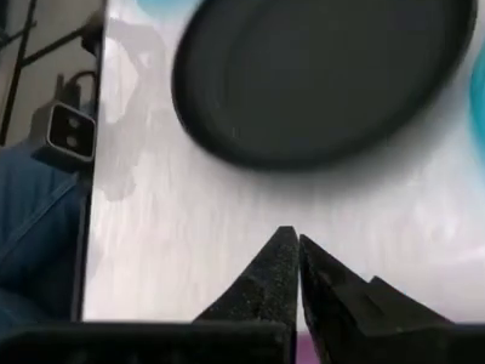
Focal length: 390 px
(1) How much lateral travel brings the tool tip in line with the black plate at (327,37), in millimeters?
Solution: The sideways correction needed to align the end effector with the black plate at (327,37) is 38 millimeters to the right.
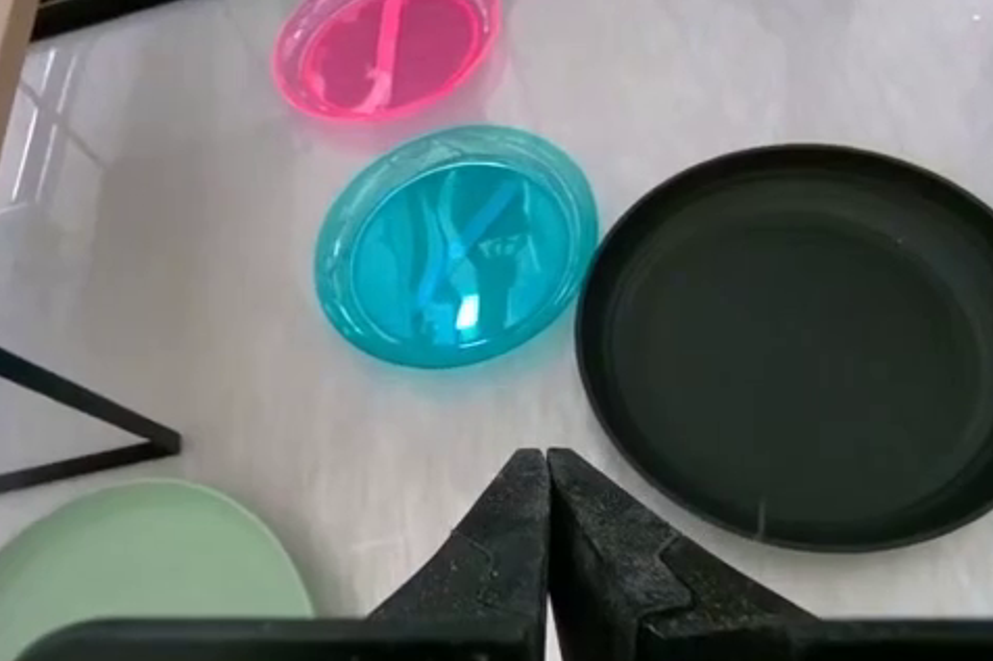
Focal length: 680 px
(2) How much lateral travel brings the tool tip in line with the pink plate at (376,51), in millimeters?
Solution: The sideways correction needed to align the end effector with the pink plate at (376,51) is 91 millimeters to the left.
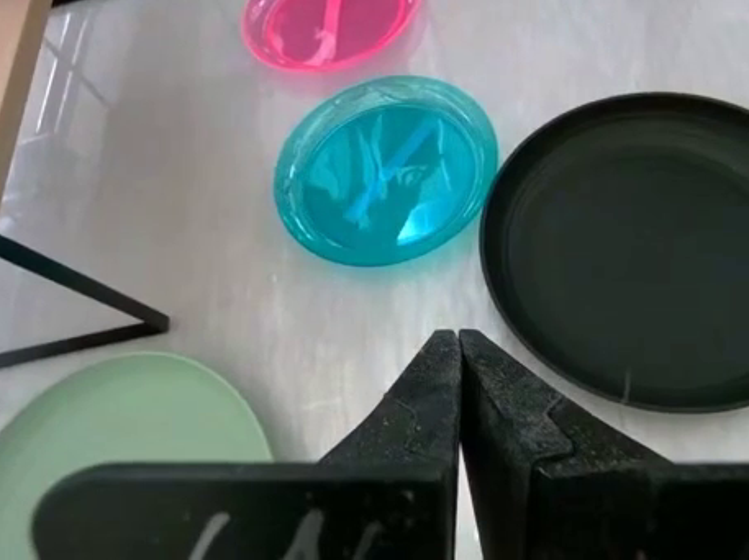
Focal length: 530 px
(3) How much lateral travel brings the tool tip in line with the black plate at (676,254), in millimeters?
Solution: The sideways correction needed to align the end effector with the black plate at (676,254) is 139 millimeters to the right.
